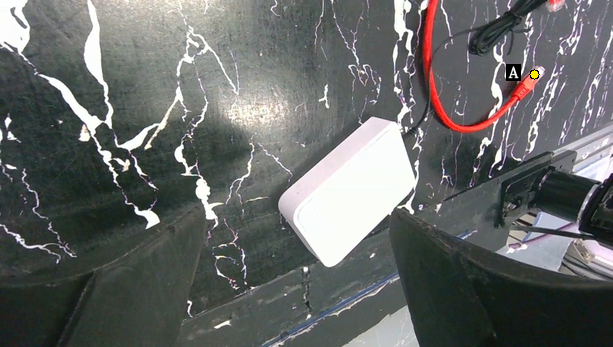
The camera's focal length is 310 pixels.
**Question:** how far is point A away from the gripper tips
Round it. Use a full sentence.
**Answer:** Point A sits 34 cm from the gripper's fingertips.

